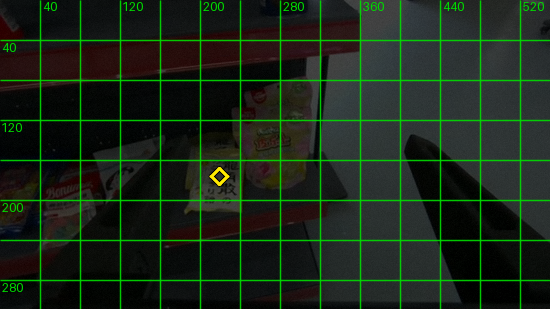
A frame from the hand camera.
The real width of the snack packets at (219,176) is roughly 12.2 cm.
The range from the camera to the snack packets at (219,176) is 70.1 cm.
